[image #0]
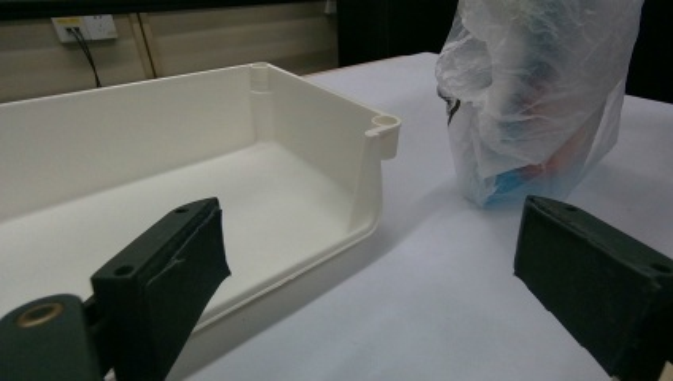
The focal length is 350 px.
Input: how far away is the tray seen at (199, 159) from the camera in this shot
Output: 335 millimeters
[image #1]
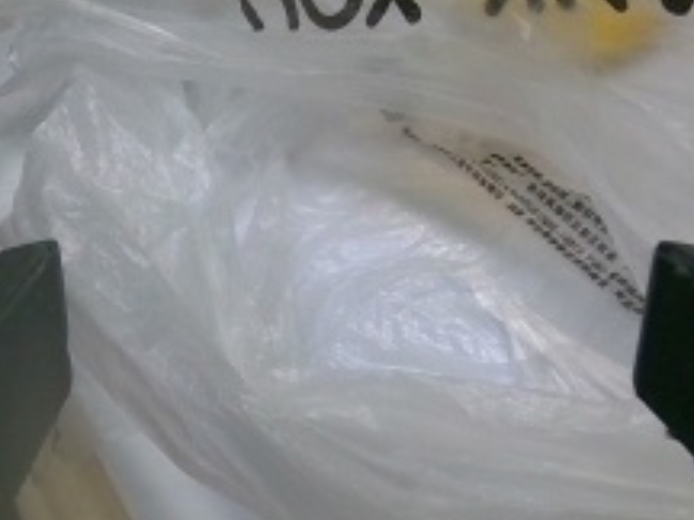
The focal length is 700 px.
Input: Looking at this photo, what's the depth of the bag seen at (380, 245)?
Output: 228 millimeters
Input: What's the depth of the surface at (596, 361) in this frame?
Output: 193 millimeters
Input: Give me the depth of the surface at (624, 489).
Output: 164 millimeters
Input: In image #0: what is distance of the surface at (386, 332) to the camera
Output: 187 millimeters
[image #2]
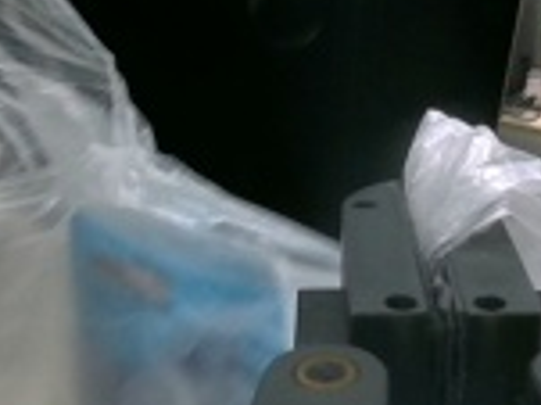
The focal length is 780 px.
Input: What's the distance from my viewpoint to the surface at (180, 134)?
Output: 1808 millimeters
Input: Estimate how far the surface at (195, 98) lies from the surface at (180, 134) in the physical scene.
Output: 88 millimeters
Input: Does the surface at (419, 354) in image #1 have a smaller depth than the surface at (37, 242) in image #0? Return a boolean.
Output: true
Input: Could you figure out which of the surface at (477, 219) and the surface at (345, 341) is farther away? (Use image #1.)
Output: the surface at (477, 219)
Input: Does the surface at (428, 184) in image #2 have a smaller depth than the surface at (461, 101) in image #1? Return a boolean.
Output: true
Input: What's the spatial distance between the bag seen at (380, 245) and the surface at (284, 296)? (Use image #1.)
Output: 37 millimeters
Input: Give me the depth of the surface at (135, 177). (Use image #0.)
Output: 306 millimeters
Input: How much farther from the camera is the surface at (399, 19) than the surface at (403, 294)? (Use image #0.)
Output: 1192 millimeters
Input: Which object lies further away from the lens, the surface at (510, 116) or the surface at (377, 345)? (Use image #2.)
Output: the surface at (510, 116)
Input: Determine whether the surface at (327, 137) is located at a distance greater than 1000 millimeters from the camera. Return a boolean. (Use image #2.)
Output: true
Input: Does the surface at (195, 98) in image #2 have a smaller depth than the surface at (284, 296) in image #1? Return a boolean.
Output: false
